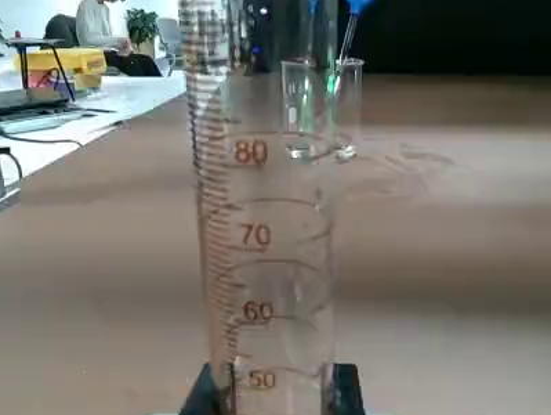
1. Find which of the yellow case near <61, 65> and the graduated cylinder near <268, 293> lies farther from the camera. Use a full sentence.
Between the yellow case near <61, 65> and the graduated cylinder near <268, 293>, the more distant from the lens is the yellow case.
2. What depth would a depth sensor at the camera report for the spot at pixel <325, 18>? Use a full sentence.
Along the camera's viewing axis, the spot at pixel <325, 18> is 9 cm out.
3. Quick one: the spot at pixel <199, 364> or the spot at pixel <80, 249>, which is farther out from the camera? Use a full sentence.
Between the spot at pixel <80, 249> and the spot at pixel <199, 364>, the greater distance from the camera belongs to the spot at pixel <80, 249>.
4. Is the spot at pixel <79, 385> in excess of 13 cm from the lens?
Yes
5. Check: the spot at pixel <294, 302> nearer than 7 cm to camera?
No
6. Distance of the spot at pixel <118, 130> from the lens? Use a full sentence.
From where the picture was taken, the spot at pixel <118, 130> is about 87 cm away.
